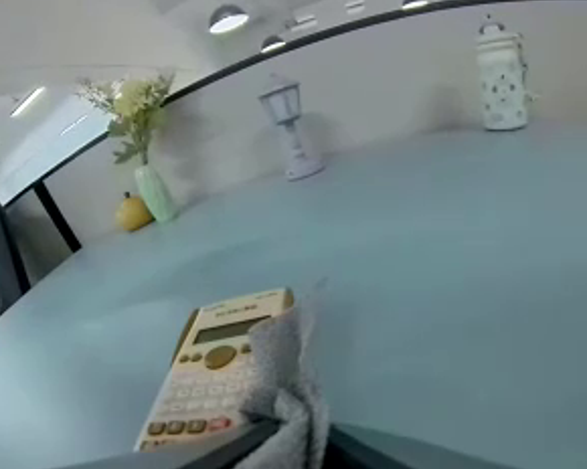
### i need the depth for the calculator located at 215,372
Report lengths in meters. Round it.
Around 0.15 m.

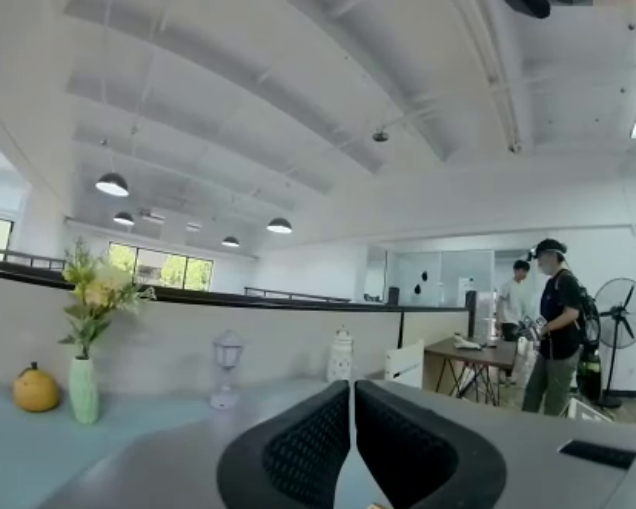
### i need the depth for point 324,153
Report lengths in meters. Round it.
Around 3.96 m.

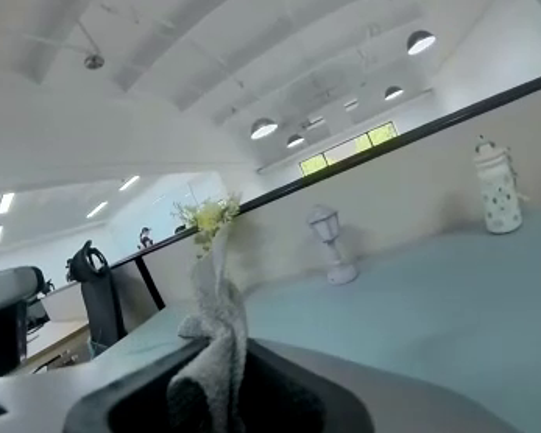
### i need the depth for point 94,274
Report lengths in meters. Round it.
Around 0.79 m.

